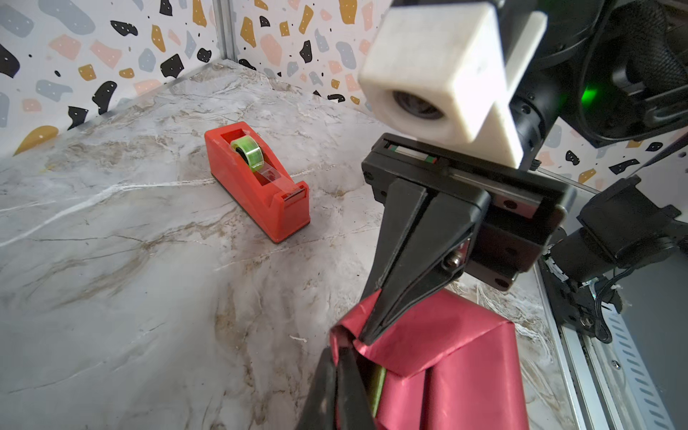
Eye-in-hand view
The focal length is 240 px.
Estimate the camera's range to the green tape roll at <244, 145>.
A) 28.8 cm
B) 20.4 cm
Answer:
A)
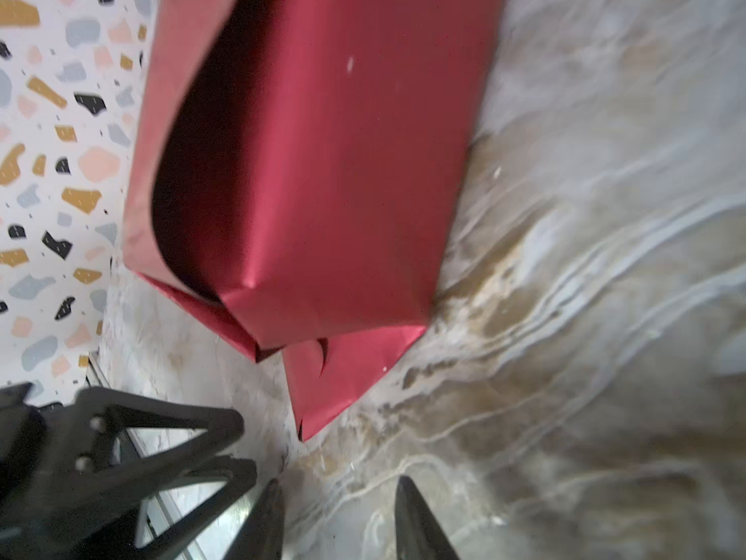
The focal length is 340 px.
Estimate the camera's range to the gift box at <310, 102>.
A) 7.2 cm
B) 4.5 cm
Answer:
A)
